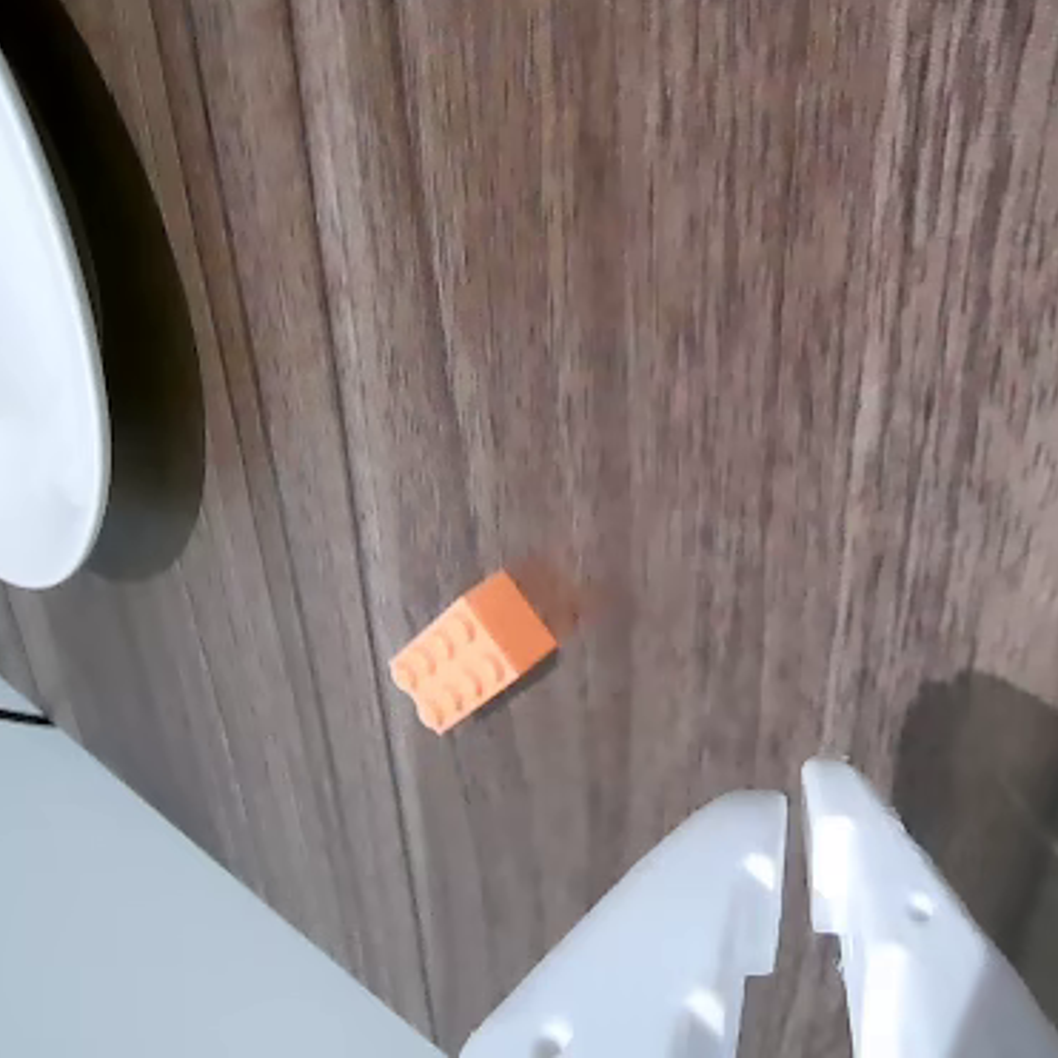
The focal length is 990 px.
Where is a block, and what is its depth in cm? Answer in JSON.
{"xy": [486, 637], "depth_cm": 17.1}
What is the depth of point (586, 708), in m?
0.180
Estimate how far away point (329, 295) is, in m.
0.182
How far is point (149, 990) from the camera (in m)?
0.318
